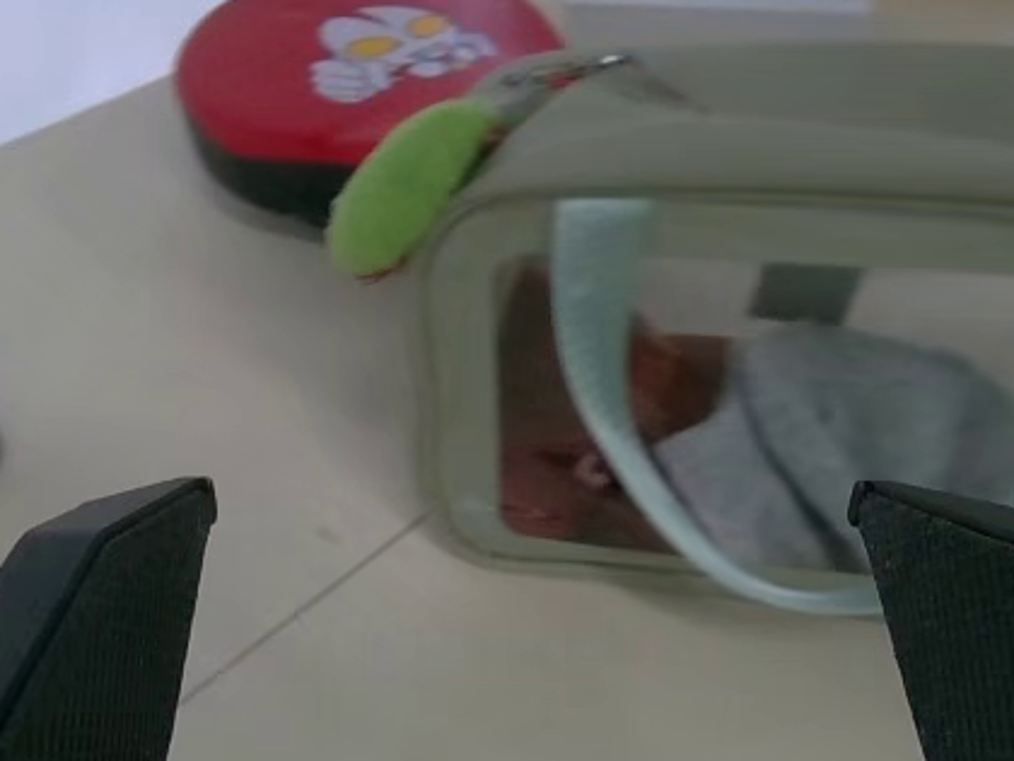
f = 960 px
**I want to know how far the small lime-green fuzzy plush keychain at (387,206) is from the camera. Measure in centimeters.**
24.6 centimeters

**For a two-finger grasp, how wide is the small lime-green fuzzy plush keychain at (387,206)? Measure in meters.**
0.023 meters

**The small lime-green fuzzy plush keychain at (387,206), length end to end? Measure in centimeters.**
5.7 centimeters

